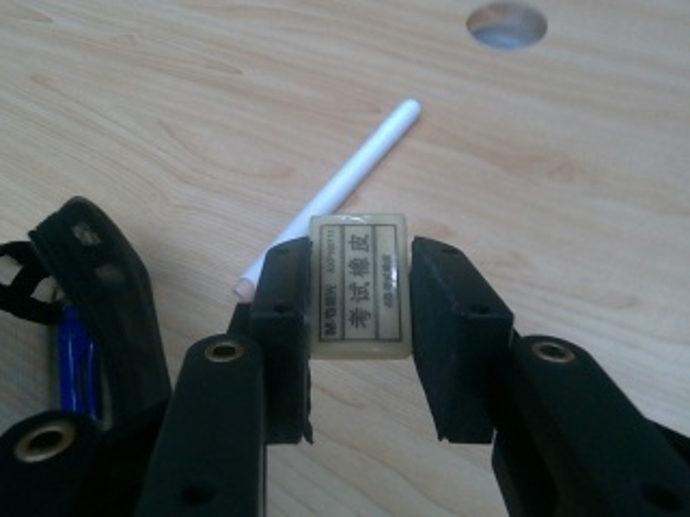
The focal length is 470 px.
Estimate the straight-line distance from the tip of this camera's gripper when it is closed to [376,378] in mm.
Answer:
99

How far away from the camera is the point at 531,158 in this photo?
254mm

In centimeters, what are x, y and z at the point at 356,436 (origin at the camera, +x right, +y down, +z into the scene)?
(0.4, 7.1, 18.9)

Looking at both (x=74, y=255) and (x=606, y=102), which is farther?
(x=606, y=102)

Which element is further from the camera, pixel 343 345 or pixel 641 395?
pixel 641 395

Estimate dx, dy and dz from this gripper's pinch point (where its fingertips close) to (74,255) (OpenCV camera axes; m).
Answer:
(-0.100, -0.008, 0.051)

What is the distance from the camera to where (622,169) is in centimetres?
24.7

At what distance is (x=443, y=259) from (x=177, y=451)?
2.36 inches

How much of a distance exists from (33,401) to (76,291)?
0.084 metres

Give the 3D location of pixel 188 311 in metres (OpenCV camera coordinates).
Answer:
(-0.075, 0.025, 0.219)

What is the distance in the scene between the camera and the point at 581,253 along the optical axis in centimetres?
22.4

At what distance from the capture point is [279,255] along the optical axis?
96 millimetres

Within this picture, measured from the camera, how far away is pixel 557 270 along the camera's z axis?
22.1cm

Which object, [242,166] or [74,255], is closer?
[74,255]

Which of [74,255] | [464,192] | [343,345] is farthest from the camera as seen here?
[464,192]

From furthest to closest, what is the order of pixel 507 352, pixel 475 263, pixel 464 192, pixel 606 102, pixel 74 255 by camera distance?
pixel 606 102
pixel 464 192
pixel 475 263
pixel 74 255
pixel 507 352

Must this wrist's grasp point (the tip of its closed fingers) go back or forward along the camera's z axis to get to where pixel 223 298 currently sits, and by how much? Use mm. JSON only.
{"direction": "forward", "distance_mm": 109}

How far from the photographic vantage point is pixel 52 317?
0.712 feet

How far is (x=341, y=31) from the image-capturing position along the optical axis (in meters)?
0.316

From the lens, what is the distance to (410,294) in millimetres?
102

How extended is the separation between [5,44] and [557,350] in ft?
1.409

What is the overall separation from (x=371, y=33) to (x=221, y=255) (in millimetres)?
187

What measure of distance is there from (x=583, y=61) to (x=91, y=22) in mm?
344

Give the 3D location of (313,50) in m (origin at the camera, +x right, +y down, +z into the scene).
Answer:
(-0.021, -0.138, 0.308)

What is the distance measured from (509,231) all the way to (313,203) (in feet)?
0.316

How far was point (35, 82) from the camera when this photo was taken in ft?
1.021

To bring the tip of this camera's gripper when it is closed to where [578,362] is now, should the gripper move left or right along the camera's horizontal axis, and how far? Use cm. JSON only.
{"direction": "right", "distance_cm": 3.3}
